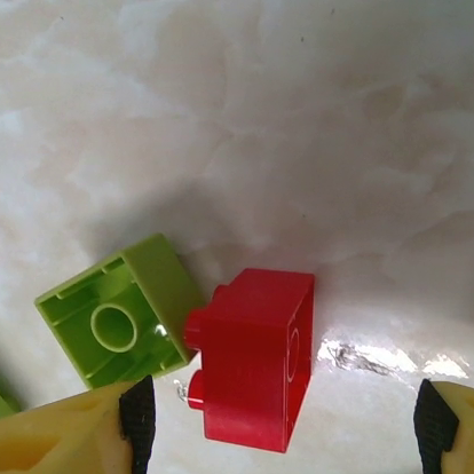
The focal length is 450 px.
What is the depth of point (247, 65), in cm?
11.1
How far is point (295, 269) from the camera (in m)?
0.12
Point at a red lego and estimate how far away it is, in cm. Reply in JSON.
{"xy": [251, 334], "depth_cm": 9.3}
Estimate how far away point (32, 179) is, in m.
0.13
